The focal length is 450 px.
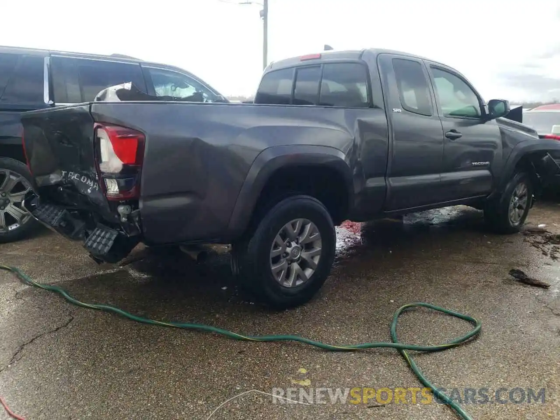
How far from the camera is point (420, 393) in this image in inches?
92.0

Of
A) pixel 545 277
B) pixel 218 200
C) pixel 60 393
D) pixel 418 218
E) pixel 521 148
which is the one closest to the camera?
pixel 60 393

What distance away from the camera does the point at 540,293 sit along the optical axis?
368cm

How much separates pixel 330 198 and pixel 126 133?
5.82 ft

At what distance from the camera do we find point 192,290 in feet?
12.0

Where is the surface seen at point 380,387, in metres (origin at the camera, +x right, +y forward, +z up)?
(0.54, 2.39, -0.95)

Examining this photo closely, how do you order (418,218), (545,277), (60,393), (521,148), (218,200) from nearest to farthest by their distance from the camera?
1. (60,393)
2. (218,200)
3. (545,277)
4. (521,148)
5. (418,218)

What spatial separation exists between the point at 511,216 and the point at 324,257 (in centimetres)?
312

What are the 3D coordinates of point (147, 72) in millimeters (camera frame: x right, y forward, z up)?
(-1708, 5773, 1770)

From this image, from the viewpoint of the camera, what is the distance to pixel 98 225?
295 cm

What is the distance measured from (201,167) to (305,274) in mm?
1156

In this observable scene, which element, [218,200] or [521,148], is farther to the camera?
[521,148]

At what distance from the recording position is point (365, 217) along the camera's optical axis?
3.78m

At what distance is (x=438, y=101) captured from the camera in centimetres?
433

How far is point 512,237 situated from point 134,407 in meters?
4.78

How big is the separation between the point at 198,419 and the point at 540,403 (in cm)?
172

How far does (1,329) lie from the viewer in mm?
3006

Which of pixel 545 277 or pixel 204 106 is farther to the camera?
pixel 545 277

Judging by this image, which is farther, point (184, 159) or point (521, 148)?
point (521, 148)

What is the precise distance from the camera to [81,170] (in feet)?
9.75

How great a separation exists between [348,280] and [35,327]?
2.44 metres

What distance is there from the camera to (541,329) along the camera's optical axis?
3059 mm

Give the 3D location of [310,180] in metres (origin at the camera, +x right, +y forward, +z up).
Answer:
(0.24, 3.47, 0.23)
